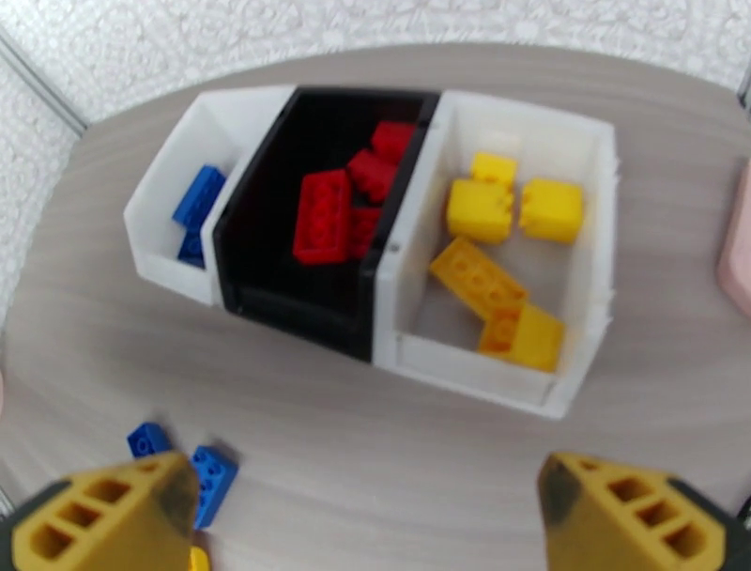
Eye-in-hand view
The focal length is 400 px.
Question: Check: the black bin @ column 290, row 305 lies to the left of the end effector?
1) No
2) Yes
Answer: 2

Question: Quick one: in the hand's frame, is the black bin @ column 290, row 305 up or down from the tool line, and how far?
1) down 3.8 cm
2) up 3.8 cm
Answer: 1

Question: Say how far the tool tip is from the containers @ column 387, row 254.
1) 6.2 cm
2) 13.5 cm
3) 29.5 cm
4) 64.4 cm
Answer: 2

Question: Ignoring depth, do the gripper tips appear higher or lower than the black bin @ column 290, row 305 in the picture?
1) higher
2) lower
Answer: 2

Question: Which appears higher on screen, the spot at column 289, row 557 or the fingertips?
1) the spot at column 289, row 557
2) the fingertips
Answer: 2

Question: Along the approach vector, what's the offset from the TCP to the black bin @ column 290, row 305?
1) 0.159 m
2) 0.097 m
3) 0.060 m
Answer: 1

